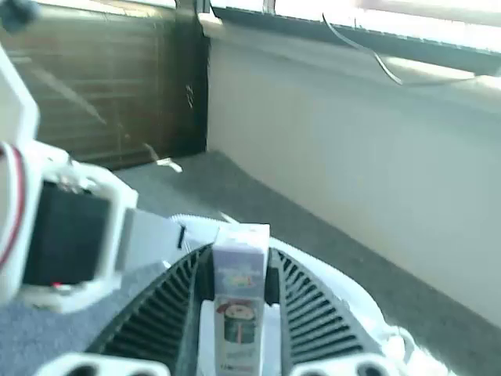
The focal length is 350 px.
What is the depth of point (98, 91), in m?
0.620
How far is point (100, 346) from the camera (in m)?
0.077
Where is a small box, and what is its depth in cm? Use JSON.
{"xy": [240, 244], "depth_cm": 11.3}
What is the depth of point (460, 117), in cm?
40.3
